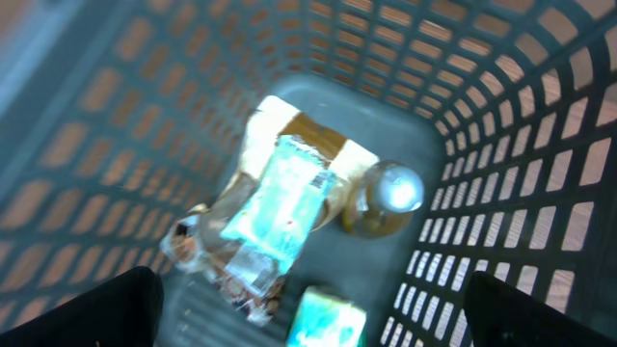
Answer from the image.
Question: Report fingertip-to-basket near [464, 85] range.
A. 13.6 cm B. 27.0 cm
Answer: B. 27.0 cm

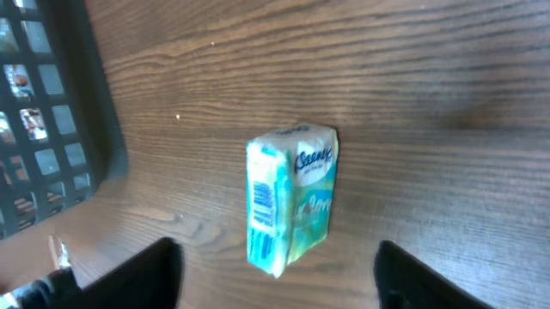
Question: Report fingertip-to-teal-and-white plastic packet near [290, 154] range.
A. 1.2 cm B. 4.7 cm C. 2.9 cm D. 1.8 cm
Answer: B. 4.7 cm

